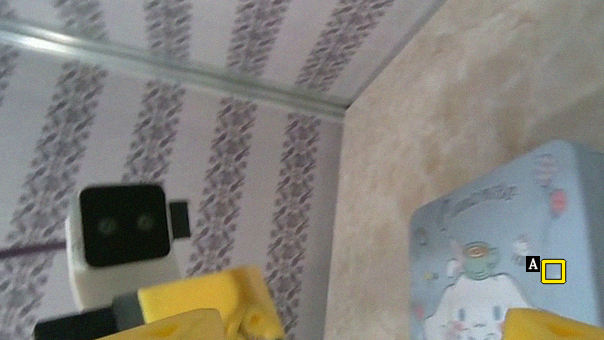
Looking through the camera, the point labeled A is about 21.3 cm away.
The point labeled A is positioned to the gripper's right.
